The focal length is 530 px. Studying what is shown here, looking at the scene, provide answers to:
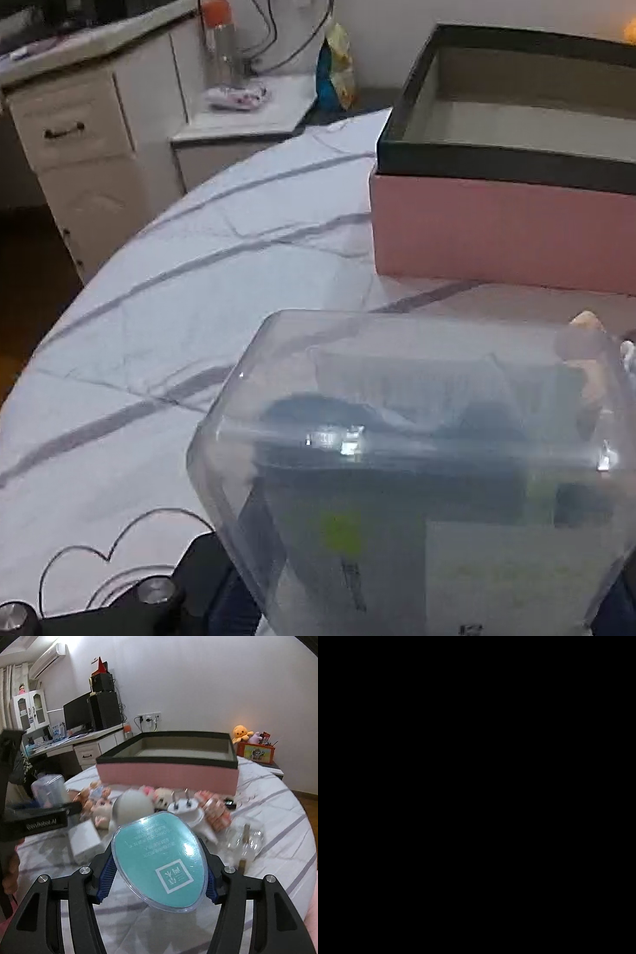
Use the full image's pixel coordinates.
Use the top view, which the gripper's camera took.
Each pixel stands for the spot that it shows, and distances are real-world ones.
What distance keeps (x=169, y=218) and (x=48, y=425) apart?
0.443 ft

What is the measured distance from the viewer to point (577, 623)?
68 mm

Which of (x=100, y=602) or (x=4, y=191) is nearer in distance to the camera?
(x=100, y=602)

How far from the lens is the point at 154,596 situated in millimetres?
76

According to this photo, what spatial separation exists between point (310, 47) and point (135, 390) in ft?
4.260

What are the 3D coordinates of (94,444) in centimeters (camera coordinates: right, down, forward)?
(-7.7, 4.0, 16.5)

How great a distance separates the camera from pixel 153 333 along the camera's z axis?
20.2 centimetres

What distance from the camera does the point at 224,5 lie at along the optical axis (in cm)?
115.5

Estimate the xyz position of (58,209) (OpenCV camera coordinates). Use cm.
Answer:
(-61.1, -25.1, 111.8)

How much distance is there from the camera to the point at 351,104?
1212 millimetres

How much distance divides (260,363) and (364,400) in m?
0.017

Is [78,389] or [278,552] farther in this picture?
[78,389]

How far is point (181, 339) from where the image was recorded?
0.644 feet

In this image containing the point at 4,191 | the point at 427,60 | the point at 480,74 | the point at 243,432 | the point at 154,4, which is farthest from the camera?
the point at 4,191

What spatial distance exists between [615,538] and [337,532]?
3.6 cm

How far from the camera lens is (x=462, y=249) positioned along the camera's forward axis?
0.197 metres

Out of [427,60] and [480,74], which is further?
[480,74]

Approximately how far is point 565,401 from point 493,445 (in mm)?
13

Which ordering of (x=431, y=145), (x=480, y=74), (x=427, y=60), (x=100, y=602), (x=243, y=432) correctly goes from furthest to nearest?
(x=480, y=74) > (x=427, y=60) > (x=431, y=145) > (x=100, y=602) > (x=243, y=432)

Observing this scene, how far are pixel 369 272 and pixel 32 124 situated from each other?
1055mm

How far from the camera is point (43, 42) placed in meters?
1.058

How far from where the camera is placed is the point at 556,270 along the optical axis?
19.0 cm

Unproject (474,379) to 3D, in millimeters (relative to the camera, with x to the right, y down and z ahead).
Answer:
(20, 8, 67)
